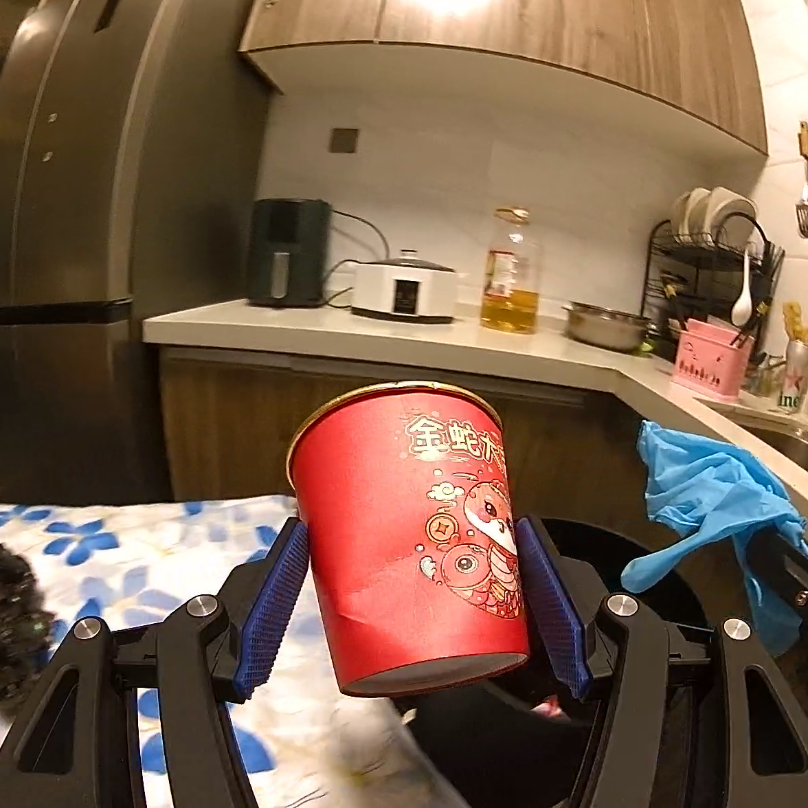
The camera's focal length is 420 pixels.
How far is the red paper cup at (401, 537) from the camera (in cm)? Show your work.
Real size: about 5.6 cm
Edges: (310, 551), (512, 521)
Size in pixels = sqrt((512 - 310)^2 + (551 - 521)^2) = 204 px
Depth = focal length * real size / size in pixels = 420 * 5.6 / 204 = 11.5 cm
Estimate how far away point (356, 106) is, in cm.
105.1
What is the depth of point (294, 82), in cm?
93.9
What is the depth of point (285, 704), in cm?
23.4
